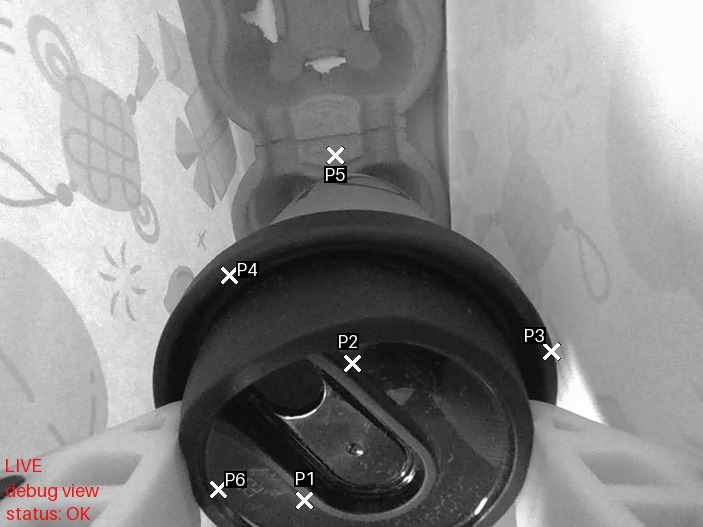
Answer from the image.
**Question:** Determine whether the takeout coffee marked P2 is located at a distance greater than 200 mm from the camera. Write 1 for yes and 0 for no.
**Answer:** 0

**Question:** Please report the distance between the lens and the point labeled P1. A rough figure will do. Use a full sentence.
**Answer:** Looking through the camera, the point labeled P1 is about 85 mm away.

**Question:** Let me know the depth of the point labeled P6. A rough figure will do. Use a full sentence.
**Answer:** The image puts the point labeled P6 at a depth of 80 mm.

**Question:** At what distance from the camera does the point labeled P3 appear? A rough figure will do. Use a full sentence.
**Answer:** From the lens, the point labeled P3 is about 87 mm away.

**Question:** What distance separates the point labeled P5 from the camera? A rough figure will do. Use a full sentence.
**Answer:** The point labeled P5 lies at roughly 192 mm from the camera.

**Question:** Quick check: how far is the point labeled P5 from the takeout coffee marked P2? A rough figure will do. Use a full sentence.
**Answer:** Going straight from the point labeled P5 to the takeout coffee marked P2 covers 136 mm.

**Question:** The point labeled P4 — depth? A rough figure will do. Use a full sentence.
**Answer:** Seen from the camera, the point labeled P4 lies at a depth of 80 mm.

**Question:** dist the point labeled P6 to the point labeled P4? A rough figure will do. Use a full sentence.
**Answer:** As the crow flies, the point labeled P6 to the point labeled P4 is 40 mm.

